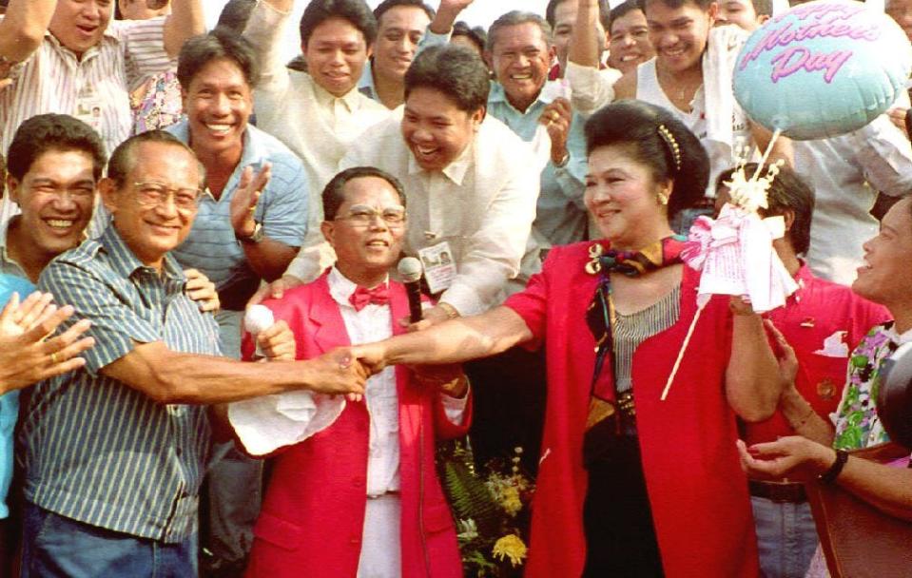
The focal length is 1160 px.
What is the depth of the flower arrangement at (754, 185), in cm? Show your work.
Endpoints: (774, 139), (748, 212)
Physical size: about 22.6 cm
Apparent size = sqrt((774 - 748)^2 + (212 - 139)^2) = 77 px
Depth = focal length * physical size / apparent size = 1160 * 22.6 / 77 = 340.5 cm
